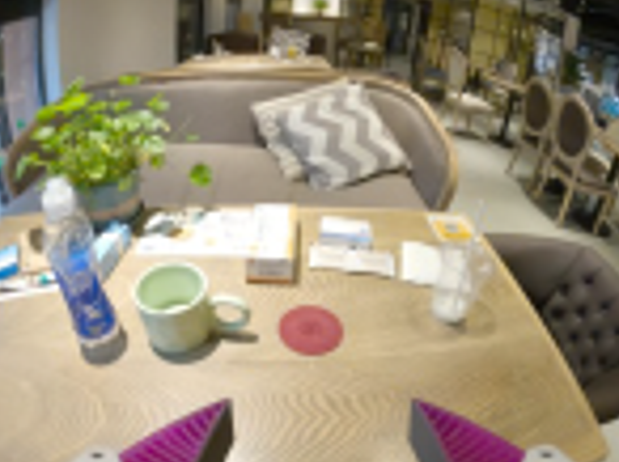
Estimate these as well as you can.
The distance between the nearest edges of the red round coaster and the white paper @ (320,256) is 102 mm.
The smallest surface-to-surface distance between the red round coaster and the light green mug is 49 mm.
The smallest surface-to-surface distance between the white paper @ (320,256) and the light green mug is 176 mm.
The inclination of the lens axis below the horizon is 34 deg.
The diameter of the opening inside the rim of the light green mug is 96 mm.
